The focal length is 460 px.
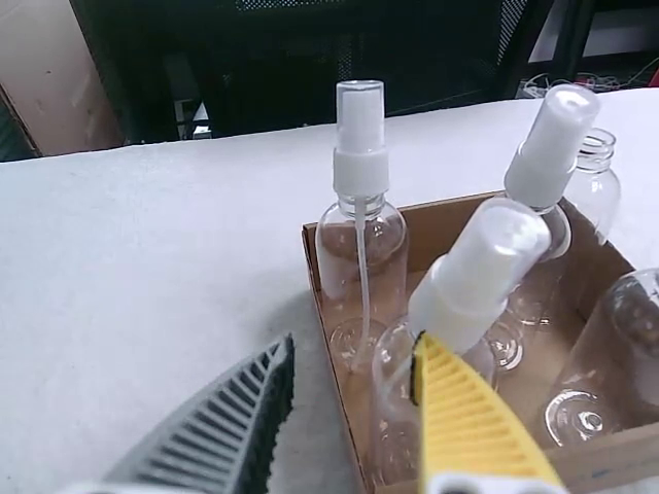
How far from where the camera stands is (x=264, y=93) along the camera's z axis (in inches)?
25.19

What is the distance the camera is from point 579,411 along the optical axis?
218 mm

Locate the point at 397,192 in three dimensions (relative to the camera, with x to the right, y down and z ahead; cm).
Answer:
(5.7, -4.7, 39.5)

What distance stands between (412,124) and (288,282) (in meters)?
0.25

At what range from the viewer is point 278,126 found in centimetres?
67.2

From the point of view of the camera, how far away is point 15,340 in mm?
296

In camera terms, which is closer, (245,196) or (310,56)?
(245,196)

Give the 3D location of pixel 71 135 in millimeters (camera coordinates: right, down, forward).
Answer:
(-665, -289, 1192)

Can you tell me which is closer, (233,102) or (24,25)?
(233,102)

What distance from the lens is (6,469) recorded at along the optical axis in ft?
0.76

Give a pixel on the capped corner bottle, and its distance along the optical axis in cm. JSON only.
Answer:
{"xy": [484, 256], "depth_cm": 11.7}

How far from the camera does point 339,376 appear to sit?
0.860 feet

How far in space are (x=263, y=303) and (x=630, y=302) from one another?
0.21m

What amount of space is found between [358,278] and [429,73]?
0.50 meters

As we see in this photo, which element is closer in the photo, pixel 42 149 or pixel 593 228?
pixel 593 228

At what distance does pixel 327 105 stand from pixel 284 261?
372 mm

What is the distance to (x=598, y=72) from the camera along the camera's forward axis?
2.26 meters

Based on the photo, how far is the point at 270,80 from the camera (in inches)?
24.63
